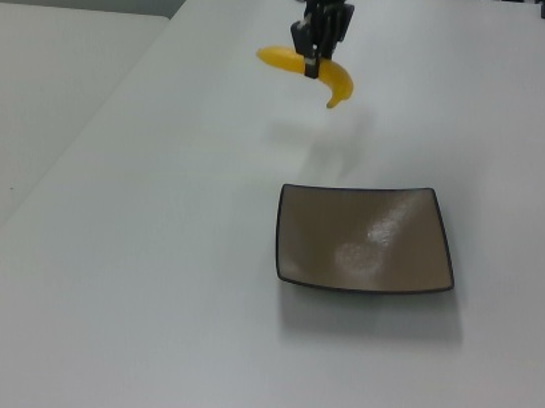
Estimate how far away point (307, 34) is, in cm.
120.5
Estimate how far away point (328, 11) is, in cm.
122.7
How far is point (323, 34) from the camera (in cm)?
123.2
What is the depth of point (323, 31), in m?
1.230
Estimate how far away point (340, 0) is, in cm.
119.5
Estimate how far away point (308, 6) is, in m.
1.211
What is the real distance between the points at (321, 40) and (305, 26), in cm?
4.4
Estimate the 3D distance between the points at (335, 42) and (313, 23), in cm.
7.5
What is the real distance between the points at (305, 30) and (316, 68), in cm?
9.0
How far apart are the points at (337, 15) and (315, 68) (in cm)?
8.8
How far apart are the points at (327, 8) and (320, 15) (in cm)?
1.7
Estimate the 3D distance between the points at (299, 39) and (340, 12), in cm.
7.9
